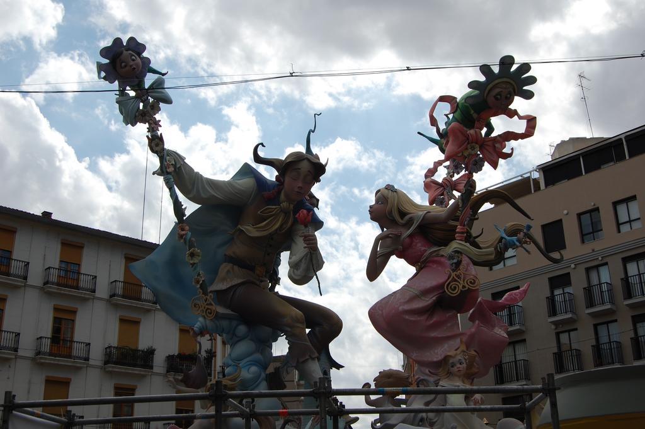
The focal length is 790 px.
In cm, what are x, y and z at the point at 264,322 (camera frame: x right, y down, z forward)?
(-62, 114, 836)

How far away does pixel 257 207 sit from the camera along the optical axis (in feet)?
28.8

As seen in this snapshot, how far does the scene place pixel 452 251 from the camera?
8.31 meters

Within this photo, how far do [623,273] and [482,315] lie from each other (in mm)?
18640

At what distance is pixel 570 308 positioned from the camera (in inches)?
1026

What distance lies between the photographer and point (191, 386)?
797 cm

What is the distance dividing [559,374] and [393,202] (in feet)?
57.6

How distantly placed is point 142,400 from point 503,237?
4.48 meters

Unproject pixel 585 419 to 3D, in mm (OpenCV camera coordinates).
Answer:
(1826, 1426, 5496)

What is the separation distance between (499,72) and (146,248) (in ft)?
71.3

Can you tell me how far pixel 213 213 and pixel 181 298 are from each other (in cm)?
101

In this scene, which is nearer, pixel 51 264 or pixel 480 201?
pixel 480 201

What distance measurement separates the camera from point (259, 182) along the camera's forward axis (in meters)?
8.79

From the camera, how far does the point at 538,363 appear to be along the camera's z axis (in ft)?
85.8

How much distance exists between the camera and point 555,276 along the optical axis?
89.2 ft

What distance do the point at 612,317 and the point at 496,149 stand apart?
17.9m

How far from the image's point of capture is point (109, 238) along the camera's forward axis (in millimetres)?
27812

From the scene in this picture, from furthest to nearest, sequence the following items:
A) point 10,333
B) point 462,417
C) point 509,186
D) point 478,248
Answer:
point 509,186 > point 10,333 > point 478,248 > point 462,417

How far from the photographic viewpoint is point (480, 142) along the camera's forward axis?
9.25 metres

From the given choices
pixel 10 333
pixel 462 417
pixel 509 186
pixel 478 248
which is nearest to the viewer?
pixel 462 417

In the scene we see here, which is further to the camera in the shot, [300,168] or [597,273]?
[597,273]

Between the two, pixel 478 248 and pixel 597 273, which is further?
pixel 597 273

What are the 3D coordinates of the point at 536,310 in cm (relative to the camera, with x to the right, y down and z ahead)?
(731, 329, 2706)
